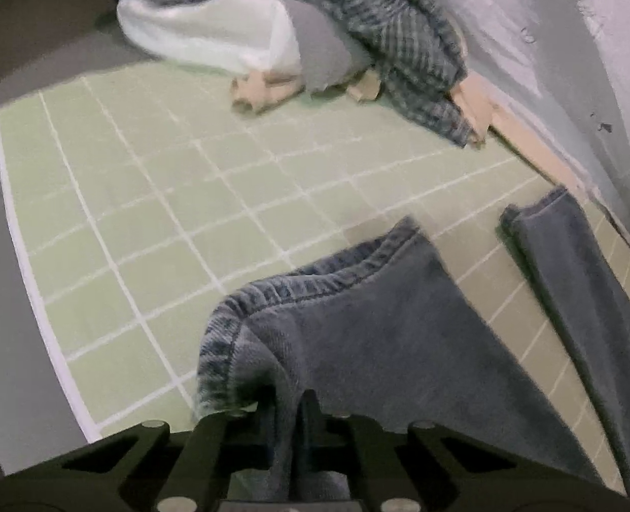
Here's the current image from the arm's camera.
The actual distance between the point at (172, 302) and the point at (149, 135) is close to 148 millimetres.
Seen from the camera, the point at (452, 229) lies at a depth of 302 millimetres.
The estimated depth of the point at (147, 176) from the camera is 237 millimetres.
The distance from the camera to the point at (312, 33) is 319 millimetres.
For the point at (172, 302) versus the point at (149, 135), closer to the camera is the point at (172, 302).
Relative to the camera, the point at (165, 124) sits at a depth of 276 millimetres.
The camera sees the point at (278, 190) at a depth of 264 millimetres.
